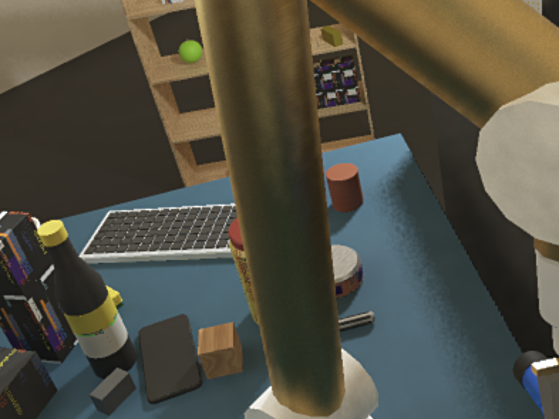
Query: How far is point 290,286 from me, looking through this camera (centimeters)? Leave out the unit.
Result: 62.0
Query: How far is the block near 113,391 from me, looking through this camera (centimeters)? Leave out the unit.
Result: 97.3
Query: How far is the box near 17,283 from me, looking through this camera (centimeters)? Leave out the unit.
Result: 99.5
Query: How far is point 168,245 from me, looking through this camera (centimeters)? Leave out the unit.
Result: 122.7
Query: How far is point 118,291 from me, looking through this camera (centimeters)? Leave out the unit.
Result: 118.4
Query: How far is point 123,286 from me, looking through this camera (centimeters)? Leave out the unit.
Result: 119.4
